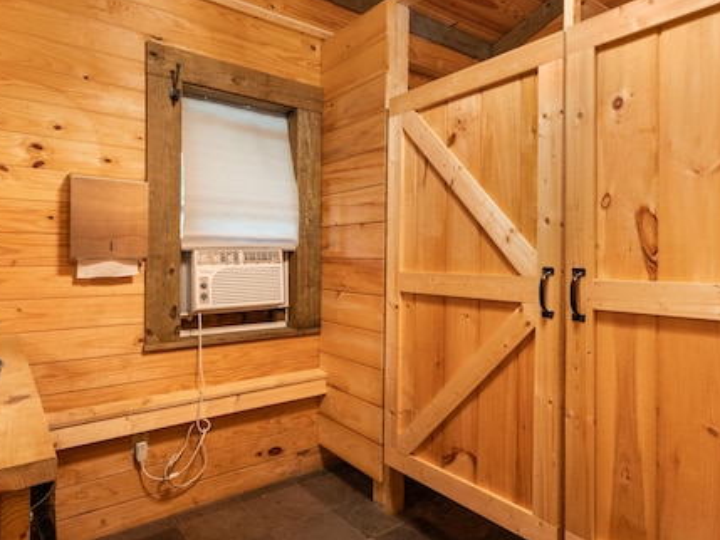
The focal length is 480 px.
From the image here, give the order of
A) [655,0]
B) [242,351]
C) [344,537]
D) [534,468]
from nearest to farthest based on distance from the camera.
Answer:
[655,0], [534,468], [344,537], [242,351]

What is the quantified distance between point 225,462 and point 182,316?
2.45 ft

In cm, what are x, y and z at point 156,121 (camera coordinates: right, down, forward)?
(-90, -66, 216)

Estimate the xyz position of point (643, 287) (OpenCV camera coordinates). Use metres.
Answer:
(0.83, 0.05, 1.37)

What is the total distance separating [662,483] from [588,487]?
0.71 feet

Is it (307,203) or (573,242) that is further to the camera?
(307,203)

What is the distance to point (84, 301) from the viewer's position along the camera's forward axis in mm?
2047

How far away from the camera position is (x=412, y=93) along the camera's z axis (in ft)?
6.89

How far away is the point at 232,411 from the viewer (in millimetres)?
2361

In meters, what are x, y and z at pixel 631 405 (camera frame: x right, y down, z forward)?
(0.81, 0.40, 1.42)

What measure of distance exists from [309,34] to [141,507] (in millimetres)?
2486

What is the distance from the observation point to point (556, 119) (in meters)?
1.56

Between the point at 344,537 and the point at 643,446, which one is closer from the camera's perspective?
the point at 643,446

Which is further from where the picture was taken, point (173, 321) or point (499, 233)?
point (173, 321)

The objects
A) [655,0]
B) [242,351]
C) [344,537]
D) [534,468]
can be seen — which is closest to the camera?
[655,0]

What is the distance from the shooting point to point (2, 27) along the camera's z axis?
185 centimetres

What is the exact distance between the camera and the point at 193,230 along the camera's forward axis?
231 centimetres

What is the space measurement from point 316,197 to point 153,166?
0.84 m

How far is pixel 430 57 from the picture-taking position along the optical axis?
322 centimetres

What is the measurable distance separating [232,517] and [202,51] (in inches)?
85.8

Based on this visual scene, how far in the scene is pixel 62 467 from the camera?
202 centimetres

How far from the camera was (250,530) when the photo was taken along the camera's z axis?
2137 mm

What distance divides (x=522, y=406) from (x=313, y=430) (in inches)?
53.2
